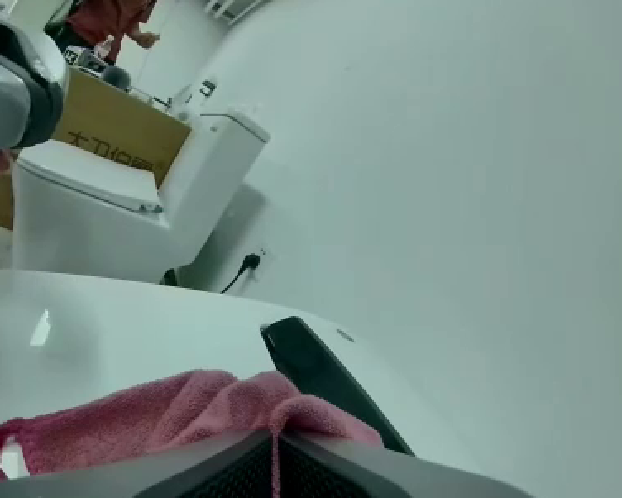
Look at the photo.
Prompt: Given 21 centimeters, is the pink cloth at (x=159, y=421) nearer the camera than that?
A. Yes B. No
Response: A

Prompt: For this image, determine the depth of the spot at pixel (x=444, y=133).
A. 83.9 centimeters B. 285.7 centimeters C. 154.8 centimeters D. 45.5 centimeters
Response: D

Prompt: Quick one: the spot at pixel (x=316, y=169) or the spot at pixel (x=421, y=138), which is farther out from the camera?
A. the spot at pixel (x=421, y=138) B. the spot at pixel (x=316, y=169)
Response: B

